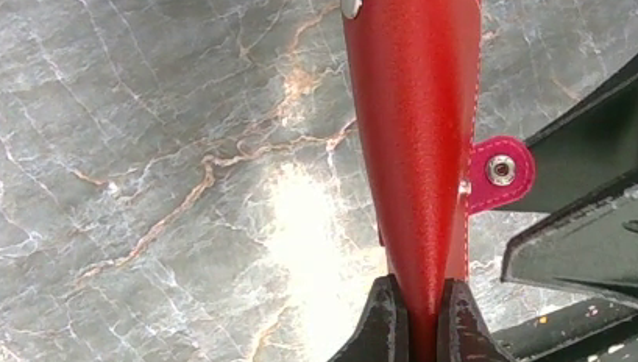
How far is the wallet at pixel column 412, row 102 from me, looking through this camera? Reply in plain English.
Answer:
About 0.135 m.
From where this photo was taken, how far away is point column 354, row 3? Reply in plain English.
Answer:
The depth is 0.141 m.
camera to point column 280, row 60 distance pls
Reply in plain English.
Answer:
0.264 m, roughly.
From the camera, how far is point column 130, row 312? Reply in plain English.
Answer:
The camera is 0.263 m from point column 130, row 312.
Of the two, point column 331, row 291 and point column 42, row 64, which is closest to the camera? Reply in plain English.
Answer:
That's point column 42, row 64.
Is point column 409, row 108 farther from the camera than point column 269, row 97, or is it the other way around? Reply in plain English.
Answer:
Looks like point column 269, row 97.
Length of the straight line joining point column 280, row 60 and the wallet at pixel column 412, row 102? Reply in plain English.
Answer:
0.136 m or so.
